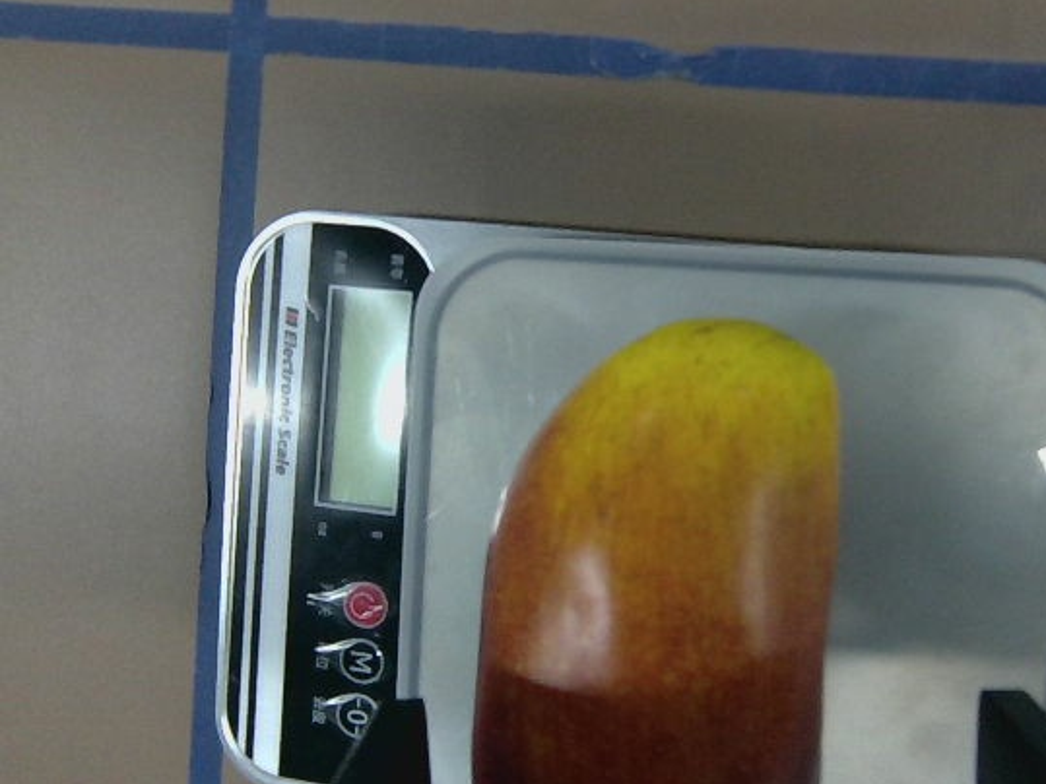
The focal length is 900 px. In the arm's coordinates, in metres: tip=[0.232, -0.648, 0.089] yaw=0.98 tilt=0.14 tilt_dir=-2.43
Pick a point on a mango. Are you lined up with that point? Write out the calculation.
Mango: pixel (662, 557)
Spot straight below the gripper: (695, 713)
Offset right in the image: about -0.006 m
Offset up in the image: about 0.030 m
Image right, in the arm's axes = (cos(yaw), sin(yaw)) = (cos(0.98), sin(0.98)) = (0.557, 0.830)
Image up, in the arm's axes = (-sin(yaw), cos(yaw)) = (-0.830, 0.557)
Move = offset right * image right + offset up * image up = -0.006 * (0.557, 0.830) + 0.030 * (-0.830, 0.557) = (-0.028, 0.012) m
Goal = tip + move = (0.232, -0.648) + (-0.028, 0.012) = (0.204, -0.636) m
Length of the move = sqrt((-0.028)^2 + 0.012^2) = 0.030 m
Lined up (within 0.02 m)? 0.030 >= 0.02, so no
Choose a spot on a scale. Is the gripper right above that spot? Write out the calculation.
Scale: pixel (408, 350)
Spot straight below the gripper: (695, 713)
Offset right in the image: about -0.073 m
Offset up in the image: about 0.064 m
Image right, in the arm's axes = (cos(yaw), sin(yaw)) = (cos(0.98), sin(0.98)) = (0.557, 0.830)
Image up, in the arm's axes = (-sin(yaw), cos(yaw)) = (-0.830, 0.557)
Move = offset right * image right + offset up * image up = -0.073 * (0.557, 0.830) + 0.064 * (-0.830, 0.557) = (-0.094, -0.025) m
Goal = tip + move = (0.232, -0.648) + (-0.094, -0.025) = (0.138, -0.673) m
Length of the move = sqrt((-0.094)^2 + (-0.025)^2) = 0.097 m
Lined up (within 0.02 m)? 0.097 >= 0.02, so no
